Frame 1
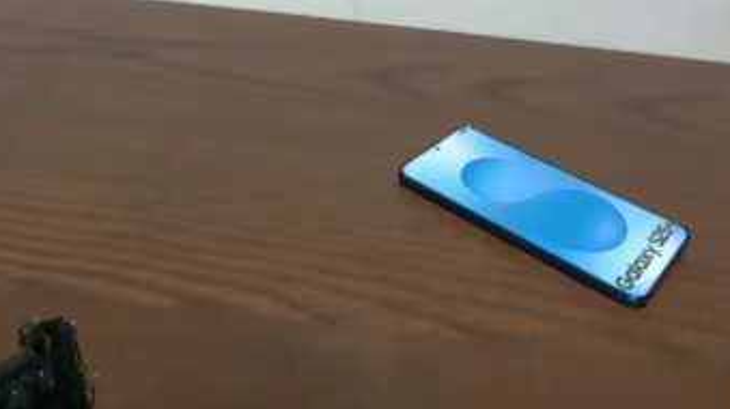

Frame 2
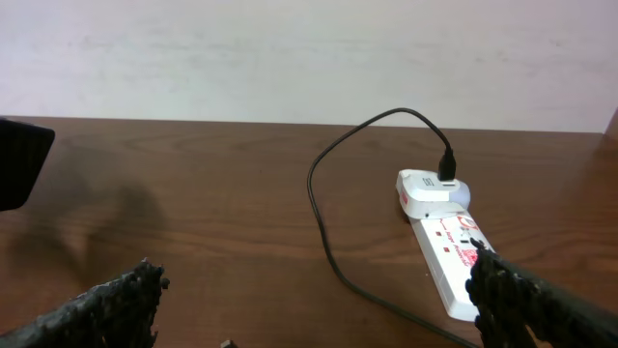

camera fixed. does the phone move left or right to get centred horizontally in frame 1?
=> left
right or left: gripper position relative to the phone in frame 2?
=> right
